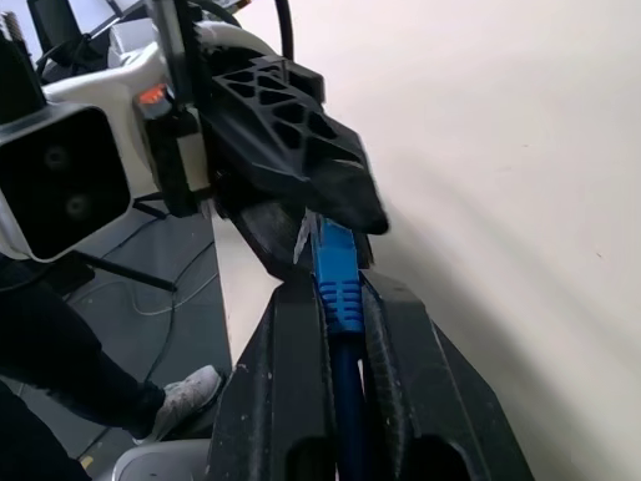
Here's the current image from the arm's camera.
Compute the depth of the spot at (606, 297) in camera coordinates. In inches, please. 7.4 inches from the camera.
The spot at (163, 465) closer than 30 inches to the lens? yes
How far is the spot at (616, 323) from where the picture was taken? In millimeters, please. It's 180 millimeters away.
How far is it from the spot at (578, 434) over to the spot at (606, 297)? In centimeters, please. Around 5.4 centimeters, point to point.
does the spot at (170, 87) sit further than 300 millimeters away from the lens no
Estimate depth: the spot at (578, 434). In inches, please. 6.4 inches from the camera.
